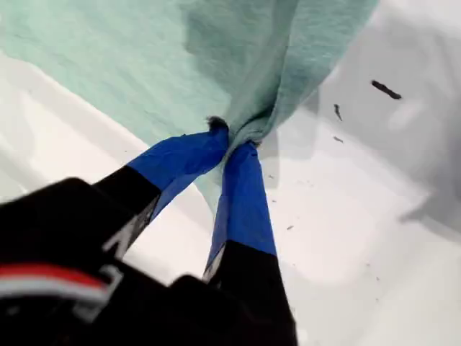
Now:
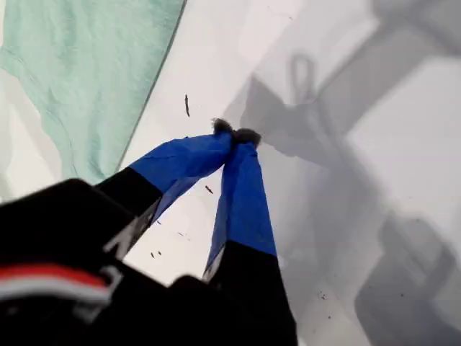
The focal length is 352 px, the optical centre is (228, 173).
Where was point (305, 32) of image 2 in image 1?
out of view
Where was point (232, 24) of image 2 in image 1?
out of view
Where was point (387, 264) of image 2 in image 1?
out of view
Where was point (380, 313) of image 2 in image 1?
out of view
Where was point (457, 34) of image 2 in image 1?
out of view
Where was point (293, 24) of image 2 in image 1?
out of view
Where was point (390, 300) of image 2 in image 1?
out of view
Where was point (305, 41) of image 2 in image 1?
out of view
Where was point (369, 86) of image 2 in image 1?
out of view
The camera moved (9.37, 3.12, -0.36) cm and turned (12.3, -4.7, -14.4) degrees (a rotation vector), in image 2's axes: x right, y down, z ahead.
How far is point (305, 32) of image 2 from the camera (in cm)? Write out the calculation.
Same point in image 1: out of view, so can't triangulate
Estimated depth ≈ 12.6 cm
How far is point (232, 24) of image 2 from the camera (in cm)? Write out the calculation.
Same point in image 1: out of view, so can't triangulate
Estimated depth ≈ 14.4 cm
